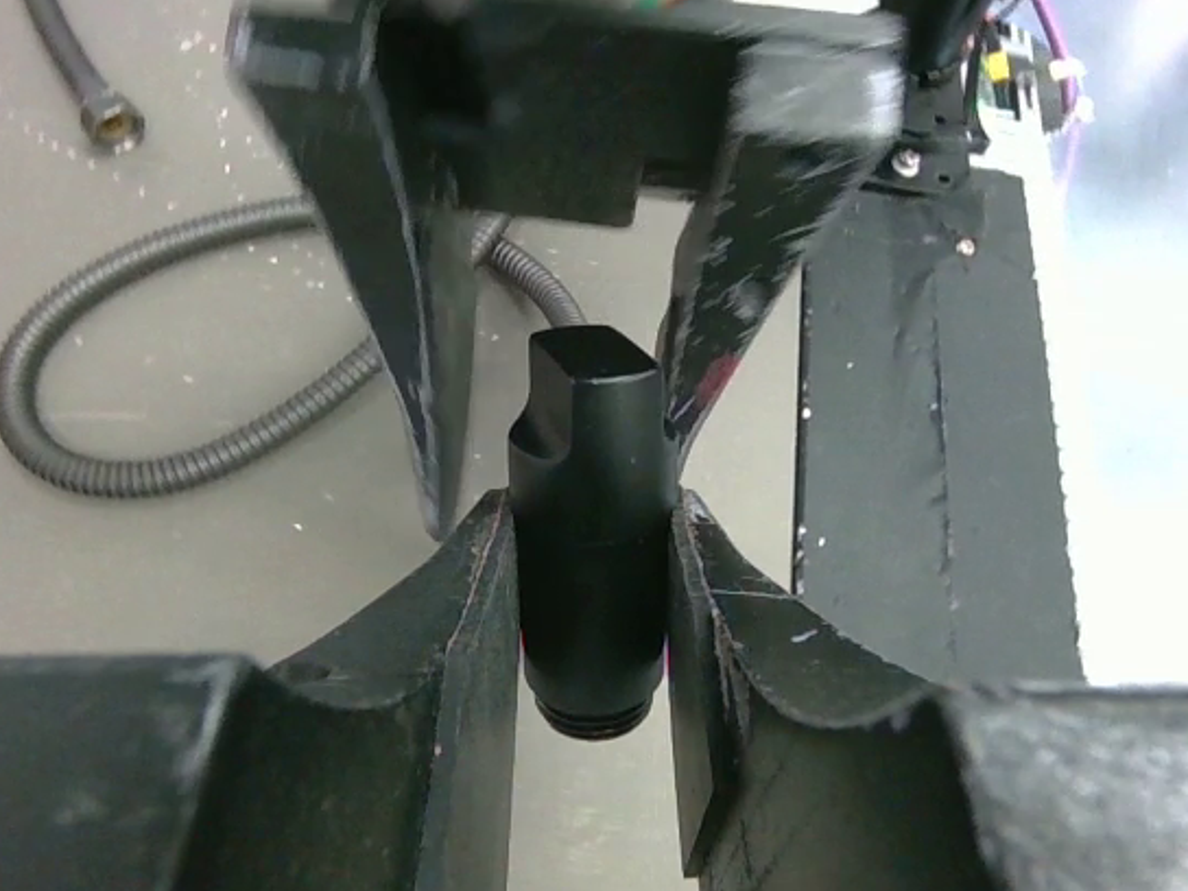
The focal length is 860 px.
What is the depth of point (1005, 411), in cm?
37.6
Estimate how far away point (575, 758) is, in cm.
29.9
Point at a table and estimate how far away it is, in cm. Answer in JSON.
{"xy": [145, 601], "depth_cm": 30.4}
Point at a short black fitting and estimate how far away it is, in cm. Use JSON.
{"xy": [590, 455], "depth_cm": 11.3}
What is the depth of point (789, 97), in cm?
11.9
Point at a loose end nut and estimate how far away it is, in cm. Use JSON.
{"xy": [105, 116], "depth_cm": 37.0}
